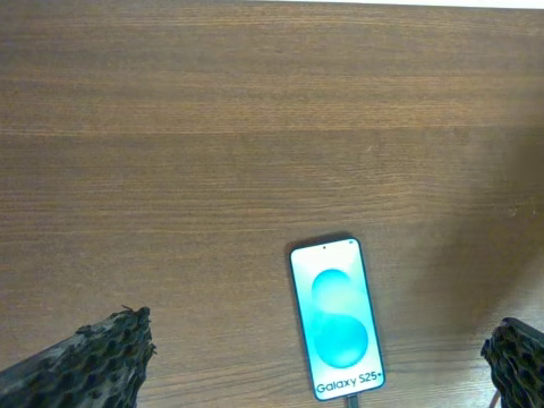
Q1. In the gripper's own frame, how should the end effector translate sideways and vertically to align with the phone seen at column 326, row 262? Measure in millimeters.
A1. right by 1 / down by 150

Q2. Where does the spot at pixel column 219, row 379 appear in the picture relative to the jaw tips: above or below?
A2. below

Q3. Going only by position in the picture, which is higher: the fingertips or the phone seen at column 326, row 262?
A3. the phone seen at column 326, row 262

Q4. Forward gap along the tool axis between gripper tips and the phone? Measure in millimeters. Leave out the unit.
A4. 247

